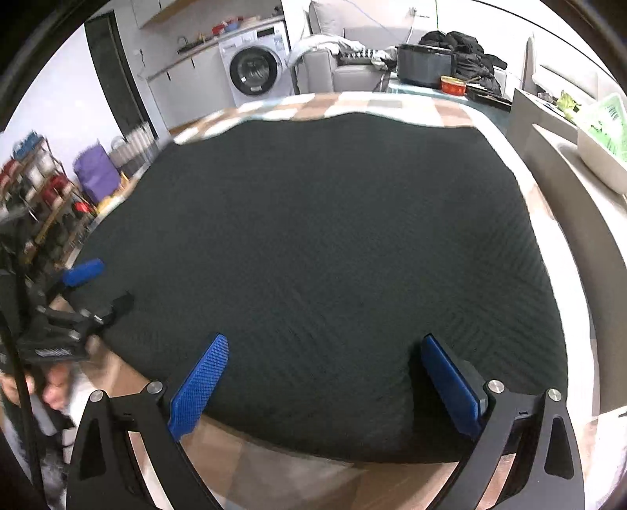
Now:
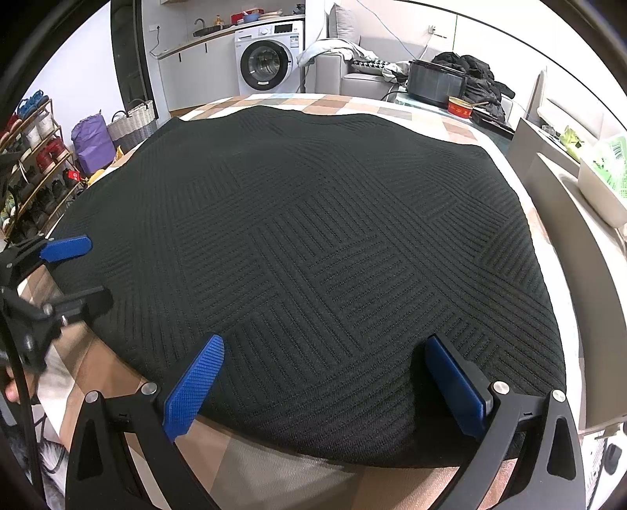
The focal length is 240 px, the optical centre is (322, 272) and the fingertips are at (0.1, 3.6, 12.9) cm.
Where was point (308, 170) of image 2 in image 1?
[302, 177]
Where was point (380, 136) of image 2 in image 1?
[370, 132]
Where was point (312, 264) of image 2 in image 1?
[308, 272]
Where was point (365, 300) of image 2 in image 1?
[359, 304]
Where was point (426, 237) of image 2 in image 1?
[418, 231]
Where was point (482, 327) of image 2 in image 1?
[477, 321]
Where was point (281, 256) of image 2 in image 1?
[280, 269]
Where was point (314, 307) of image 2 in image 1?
[312, 312]
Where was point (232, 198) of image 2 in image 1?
[232, 213]
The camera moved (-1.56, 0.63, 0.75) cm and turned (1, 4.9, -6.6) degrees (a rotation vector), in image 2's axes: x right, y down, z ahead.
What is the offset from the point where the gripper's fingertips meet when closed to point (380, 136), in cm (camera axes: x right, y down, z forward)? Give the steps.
In image 1: (370, 132)
Lens distortion: significant, but it mostly cancels in the depth
Corrected for the turn = (370, 132) rotated by (-1, -4.9, 6.6) degrees = (364, 145)
Disparity in x = 364 - 380 = -16 px
Pixels from centre = 364 - 322 = 42 px
Depth = (focal length * move right - pixels from centre * move ahead) / disparity = (240 * (-1.56) - 42 * 0.75) / (-16) = (-374.4 - 31.5) / (-16) = -405.9 / (-16) = 25.4 cm
Right of the camera ~ 7.1 cm
Down from the camera ~ -16.6 cm
From the fingertips = (right, down, depth) - fingertips = (7.1, -16.6, 25.4) - (0.1, 3.6, 12.9) = (7.0, -20.2, 12.5) cm
Would closing now pinch that exact spot? no
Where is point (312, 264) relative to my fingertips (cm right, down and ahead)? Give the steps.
In image 1: (308, 272)
Lens distortion: small
Corrected for the turn = (308, 272) rotated by (-1, -4.9, 6.6) degrees = (287, 273)
Disparity in x = 287 - 312 = -25 px
Pixels from centre = 287 - 322 = -35 px
Depth = (focal length * move right - pixels from centre * move ahead) / disparity = (240 * (-1.56) - (-35) * 0.75) / (-25) = (-374.4 - (-26.25)) / (-25) = -348.15 / (-25) = 13.9 cm
Right of the camera = (x - centre x) * depth / focal length = (312 - 322) * 13.9 / 240 = -0.6 cm
Down from the camera = (y - centre y) * depth / focal length = (264 - 272) * 13.9 / 240 = -0.5 cm
From the fingertips = (right, down, depth) - fingertips = (-0.6, -0.5, 13.9) - (0.1, 3.6, 12.9) = (-0.7, -4.1, 1.0) cm
Would closing now pinch that exact spot? no
